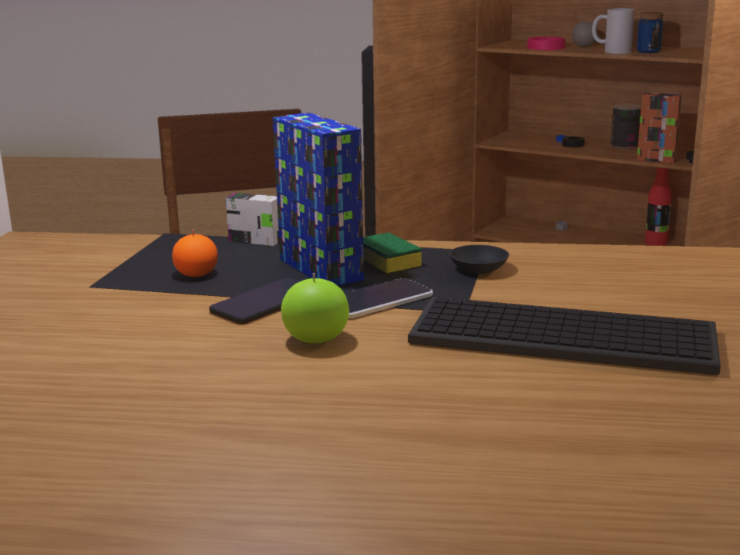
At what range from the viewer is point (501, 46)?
8.540 feet

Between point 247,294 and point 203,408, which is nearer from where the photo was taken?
point 203,408

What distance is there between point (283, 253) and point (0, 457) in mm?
611

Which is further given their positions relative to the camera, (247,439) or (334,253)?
(334,253)

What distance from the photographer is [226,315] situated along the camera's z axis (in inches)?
49.43

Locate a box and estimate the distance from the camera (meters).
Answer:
[252, 219], 1.541 meters

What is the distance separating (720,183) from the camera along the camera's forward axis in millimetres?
2050

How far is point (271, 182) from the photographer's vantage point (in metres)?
2.930

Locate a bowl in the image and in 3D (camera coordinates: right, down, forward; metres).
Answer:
[479,258], at (0.163, -0.028, 1.449)

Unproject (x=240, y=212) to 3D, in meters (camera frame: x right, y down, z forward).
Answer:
(-0.206, -0.104, 1.544)

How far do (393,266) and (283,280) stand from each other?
165 millimetres

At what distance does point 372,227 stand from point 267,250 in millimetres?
2094

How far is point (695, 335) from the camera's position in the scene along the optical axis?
1.142 m

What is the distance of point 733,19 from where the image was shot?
192.5 centimetres

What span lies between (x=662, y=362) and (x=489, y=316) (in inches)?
8.69

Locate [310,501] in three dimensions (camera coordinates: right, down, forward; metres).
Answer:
(-0.053, 0.199, 0.858)

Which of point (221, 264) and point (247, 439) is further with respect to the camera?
point (221, 264)

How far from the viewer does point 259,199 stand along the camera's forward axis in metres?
1.530

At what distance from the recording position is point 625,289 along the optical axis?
4.397ft
